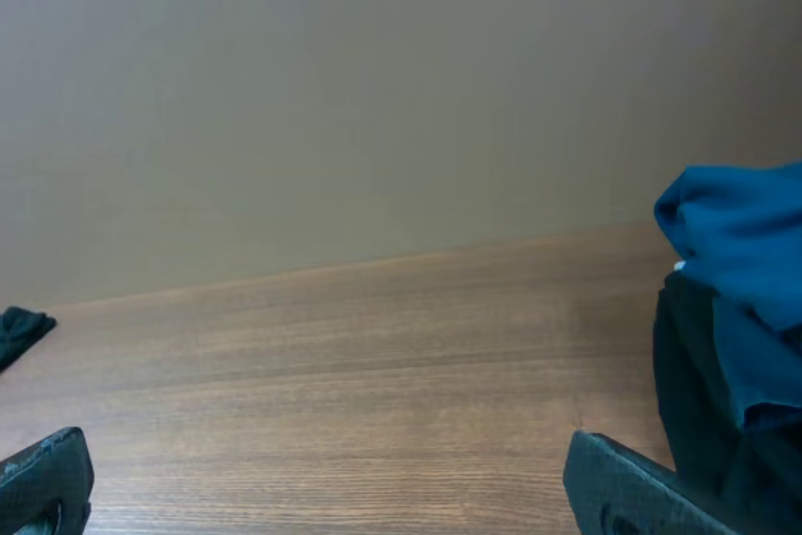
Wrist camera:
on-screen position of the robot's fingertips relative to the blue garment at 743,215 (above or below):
below
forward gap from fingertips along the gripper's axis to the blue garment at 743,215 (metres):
0.20
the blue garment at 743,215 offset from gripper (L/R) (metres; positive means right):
+0.23
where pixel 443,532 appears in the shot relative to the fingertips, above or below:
below
